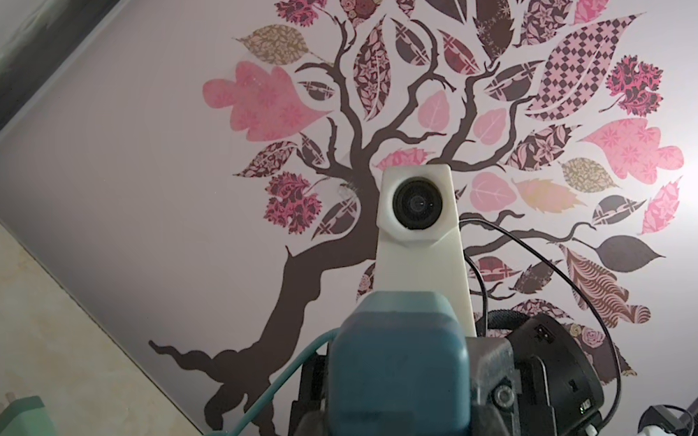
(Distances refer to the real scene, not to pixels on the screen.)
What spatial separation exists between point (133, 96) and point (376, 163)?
1.223 ft

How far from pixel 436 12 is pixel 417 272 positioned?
1.836ft

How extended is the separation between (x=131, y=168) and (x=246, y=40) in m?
0.24

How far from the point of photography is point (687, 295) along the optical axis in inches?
25.42

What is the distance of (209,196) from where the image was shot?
71.1 cm

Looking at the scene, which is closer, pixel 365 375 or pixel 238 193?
pixel 365 375

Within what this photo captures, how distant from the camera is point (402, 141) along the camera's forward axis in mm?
678

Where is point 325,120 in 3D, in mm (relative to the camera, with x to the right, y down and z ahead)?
(-31, -137, 688)

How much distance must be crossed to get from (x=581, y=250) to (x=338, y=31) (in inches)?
18.34

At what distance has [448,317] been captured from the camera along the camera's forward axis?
0.09 meters

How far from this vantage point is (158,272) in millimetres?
724

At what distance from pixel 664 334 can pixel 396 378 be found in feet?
2.40

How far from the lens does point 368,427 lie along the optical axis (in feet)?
0.29

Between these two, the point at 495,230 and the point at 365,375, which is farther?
the point at 495,230

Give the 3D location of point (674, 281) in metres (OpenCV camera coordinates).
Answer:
(0.473, 0.086, 0.646)

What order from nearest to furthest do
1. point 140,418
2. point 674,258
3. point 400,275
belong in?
point 400,275 → point 140,418 → point 674,258

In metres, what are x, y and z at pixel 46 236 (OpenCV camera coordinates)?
(-0.437, 0.021, 0.737)

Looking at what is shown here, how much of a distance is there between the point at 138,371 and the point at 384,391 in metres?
0.64

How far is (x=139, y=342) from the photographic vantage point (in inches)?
28.81

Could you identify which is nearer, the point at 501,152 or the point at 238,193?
the point at 501,152

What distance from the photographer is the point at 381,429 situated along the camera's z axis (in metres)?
0.09

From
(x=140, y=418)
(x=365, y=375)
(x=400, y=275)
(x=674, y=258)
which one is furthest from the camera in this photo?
(x=674, y=258)

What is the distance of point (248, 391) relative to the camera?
72.0cm
